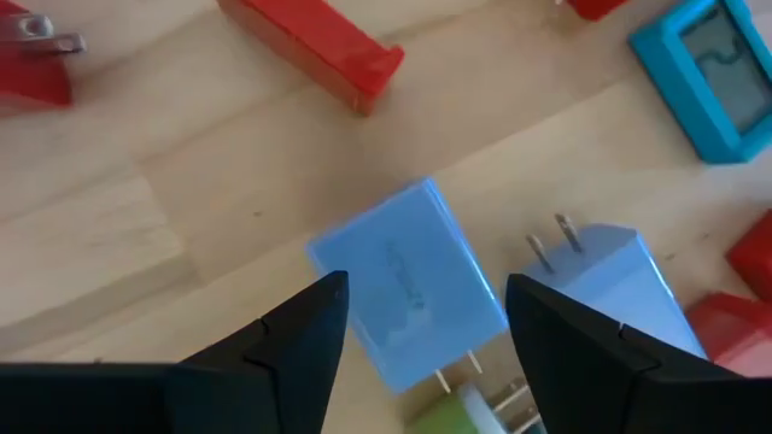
Which vertical direction in image space increases the gripper's clearance from the blue block at column 427, row 312?
Answer:
Up
In this wrist-camera shot, is the red bar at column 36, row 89 to the right or the left of the blue block at column 427, row 312?
Answer:
Left
gripper left or right of the red plug block at column 309, row 34?
Answer:
Right
Vertically in the frame, which direction is the blue block at column 427, row 312 from the red plug block at column 309, row 34: down or up?
Answer:
Down
